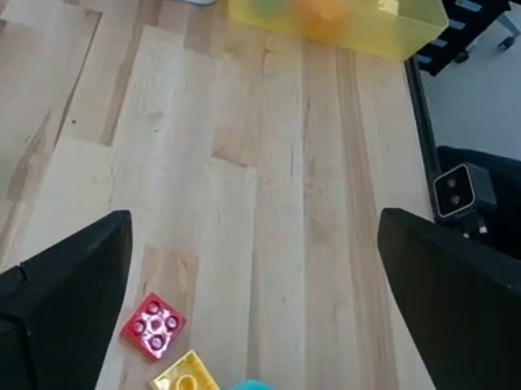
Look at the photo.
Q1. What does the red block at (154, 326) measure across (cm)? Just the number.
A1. 3.0

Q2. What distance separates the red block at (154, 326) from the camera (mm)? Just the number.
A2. 296

